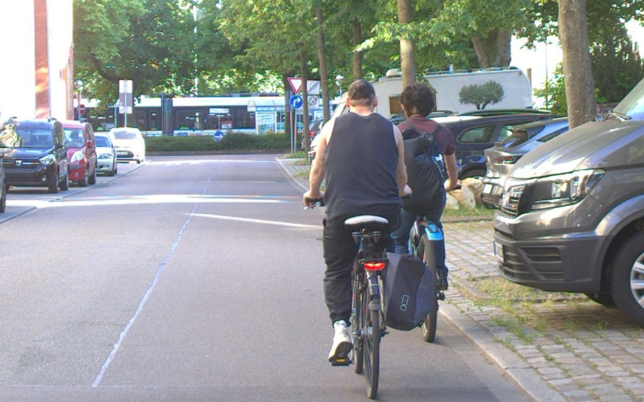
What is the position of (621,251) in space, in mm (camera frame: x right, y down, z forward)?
(2005, 333, 12848)

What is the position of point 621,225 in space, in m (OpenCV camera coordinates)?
(2.01, 0.16, 12.88)

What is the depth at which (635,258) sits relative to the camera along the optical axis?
42.5 feet

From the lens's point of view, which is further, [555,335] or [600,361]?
[555,335]

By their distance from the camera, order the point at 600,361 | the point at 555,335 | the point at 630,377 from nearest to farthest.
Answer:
1. the point at 630,377
2. the point at 600,361
3. the point at 555,335

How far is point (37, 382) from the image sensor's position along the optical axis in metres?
11.3

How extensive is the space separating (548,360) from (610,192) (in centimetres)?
147

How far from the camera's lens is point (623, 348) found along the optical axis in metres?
12.5

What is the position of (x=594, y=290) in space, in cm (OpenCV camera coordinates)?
(182, 59, 1287)

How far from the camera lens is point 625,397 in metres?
10.3

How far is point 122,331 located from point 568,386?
4.41m

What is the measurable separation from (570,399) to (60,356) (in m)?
3.70

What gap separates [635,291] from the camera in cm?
1277

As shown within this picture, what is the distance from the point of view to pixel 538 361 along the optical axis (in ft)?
39.6

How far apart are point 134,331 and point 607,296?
3500 millimetres

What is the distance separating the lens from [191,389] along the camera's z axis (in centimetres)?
1100

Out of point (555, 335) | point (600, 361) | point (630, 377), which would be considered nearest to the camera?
point (630, 377)

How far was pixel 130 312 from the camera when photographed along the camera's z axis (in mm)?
15528

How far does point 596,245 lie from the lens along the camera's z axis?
12.8 metres

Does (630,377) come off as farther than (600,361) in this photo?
No

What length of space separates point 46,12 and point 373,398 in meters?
70.3

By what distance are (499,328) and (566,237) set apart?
1.19 meters
